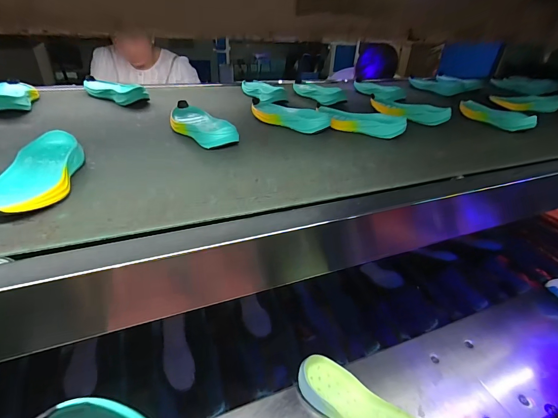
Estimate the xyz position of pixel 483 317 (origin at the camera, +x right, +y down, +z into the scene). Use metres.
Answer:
(0.575, 0.305, 0.881)

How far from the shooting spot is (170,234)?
0.380 meters

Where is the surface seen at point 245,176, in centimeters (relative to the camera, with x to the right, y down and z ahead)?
(-5.4, -5.3, 52.0)

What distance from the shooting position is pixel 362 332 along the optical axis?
2.738ft

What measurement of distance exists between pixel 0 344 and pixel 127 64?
1241mm

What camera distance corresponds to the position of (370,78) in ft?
4.582

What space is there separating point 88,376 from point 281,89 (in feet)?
2.704

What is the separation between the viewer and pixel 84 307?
0.623 m

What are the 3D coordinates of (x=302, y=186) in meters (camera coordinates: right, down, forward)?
(0.037, -0.034, 0.497)

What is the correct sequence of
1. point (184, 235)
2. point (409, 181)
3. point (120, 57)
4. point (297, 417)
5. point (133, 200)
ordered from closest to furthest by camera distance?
point (184, 235)
point (133, 200)
point (409, 181)
point (297, 417)
point (120, 57)

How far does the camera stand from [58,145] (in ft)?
1.660

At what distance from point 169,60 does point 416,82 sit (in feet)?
3.513

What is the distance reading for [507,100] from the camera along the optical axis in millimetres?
1029

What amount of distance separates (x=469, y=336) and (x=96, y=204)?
873mm

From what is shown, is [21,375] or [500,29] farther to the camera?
[21,375]

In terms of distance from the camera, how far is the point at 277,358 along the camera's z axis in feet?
2.636

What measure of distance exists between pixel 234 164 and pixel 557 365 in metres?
0.815

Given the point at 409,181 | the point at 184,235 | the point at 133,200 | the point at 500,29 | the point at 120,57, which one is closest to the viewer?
the point at 500,29

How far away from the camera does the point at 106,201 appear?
44.1 centimetres

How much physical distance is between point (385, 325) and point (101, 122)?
2.747ft

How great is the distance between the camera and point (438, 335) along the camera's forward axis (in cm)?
79.4

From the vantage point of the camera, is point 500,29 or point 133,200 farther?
point 133,200

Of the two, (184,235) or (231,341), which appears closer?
(184,235)
